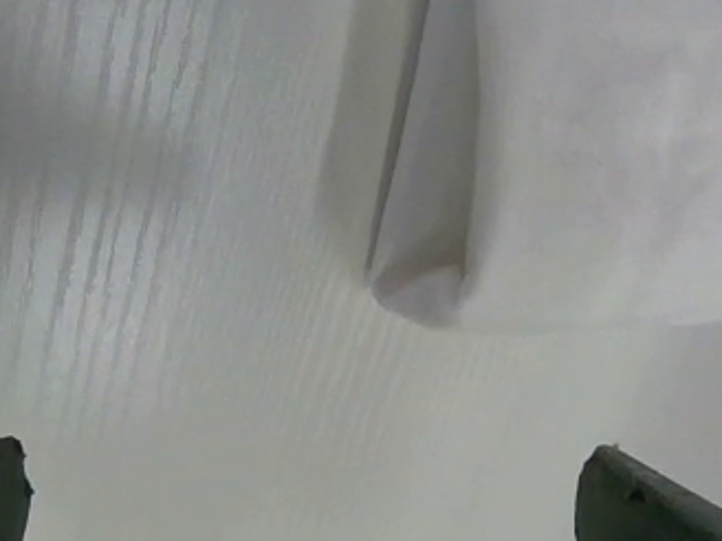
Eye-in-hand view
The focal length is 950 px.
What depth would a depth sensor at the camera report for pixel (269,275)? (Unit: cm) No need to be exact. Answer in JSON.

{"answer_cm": 20}

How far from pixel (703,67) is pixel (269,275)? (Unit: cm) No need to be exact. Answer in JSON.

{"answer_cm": 13}

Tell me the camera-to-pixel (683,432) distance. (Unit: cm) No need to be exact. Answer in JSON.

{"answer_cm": 32}

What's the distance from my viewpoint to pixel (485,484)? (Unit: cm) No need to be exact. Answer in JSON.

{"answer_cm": 27}

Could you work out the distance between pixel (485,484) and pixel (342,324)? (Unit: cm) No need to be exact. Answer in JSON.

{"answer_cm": 8}

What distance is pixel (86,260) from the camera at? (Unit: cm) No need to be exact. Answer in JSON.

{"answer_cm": 18}

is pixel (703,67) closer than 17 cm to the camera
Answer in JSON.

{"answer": false}

